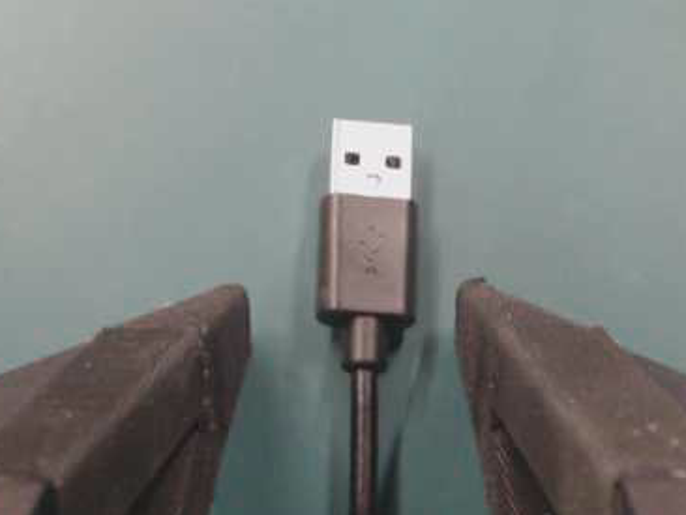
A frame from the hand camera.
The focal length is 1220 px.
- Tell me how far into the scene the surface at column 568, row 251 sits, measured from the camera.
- 16.5 centimeters
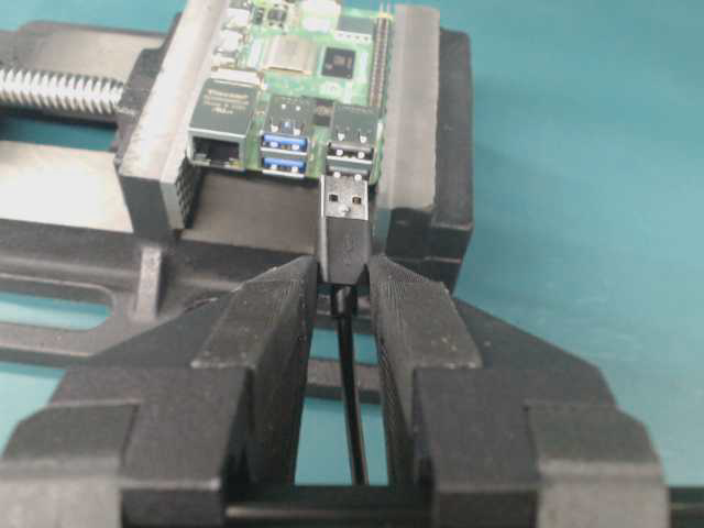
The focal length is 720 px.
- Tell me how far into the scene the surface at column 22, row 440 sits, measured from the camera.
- 7.0 centimeters
